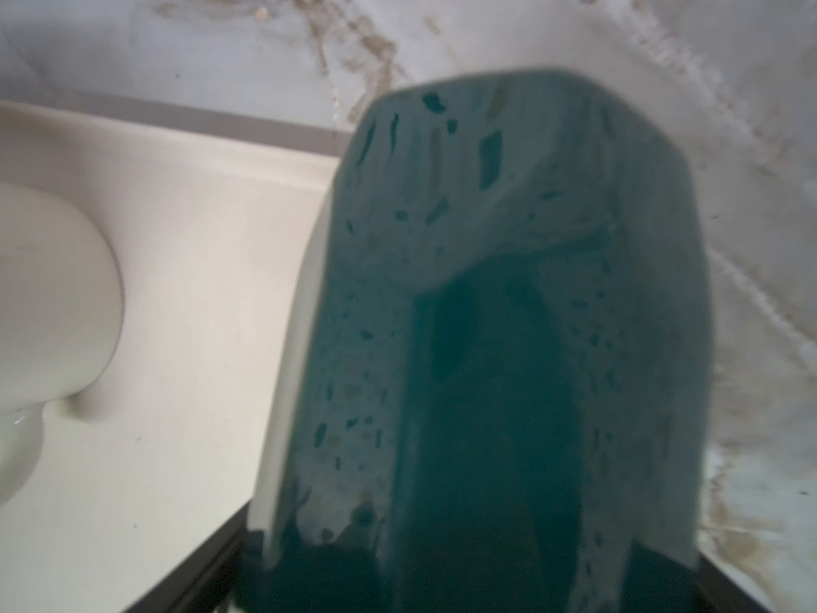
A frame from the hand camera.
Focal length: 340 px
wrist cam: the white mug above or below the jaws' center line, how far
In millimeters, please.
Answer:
Up by 40 mm
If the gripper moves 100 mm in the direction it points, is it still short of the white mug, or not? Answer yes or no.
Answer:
No
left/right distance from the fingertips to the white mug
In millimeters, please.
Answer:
Left by 141 mm
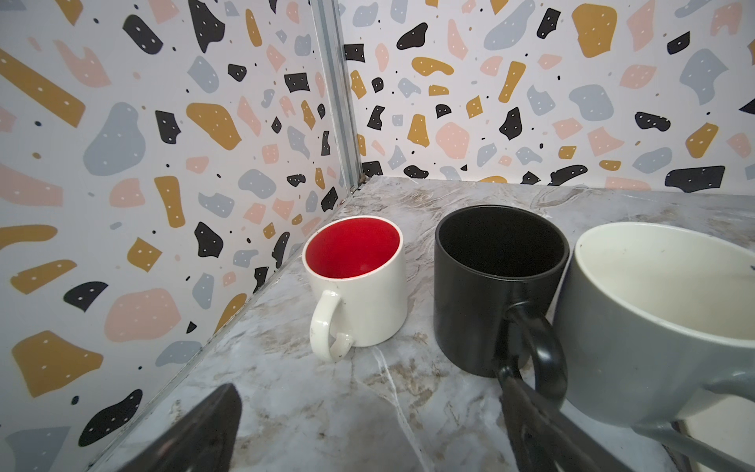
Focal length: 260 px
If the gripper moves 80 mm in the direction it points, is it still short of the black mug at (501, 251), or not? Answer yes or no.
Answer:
Yes
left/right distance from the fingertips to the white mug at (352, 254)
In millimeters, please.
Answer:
Left by 20 mm
